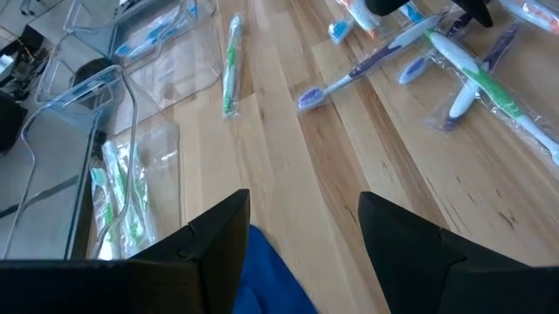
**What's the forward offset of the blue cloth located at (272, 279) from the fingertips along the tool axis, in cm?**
Roughly 10.2 centimetres.

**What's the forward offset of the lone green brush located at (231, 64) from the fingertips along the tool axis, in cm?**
Roughly 32.6 centimetres.

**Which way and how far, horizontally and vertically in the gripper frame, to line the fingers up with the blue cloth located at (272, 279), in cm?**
Left by 1.9 centimetres, down by 13.0 centimetres.

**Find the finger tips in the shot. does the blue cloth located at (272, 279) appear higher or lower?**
Lower.

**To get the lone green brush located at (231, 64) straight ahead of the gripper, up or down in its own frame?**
Up.

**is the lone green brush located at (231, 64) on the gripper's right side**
No.

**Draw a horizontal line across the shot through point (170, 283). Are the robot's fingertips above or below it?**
Above.

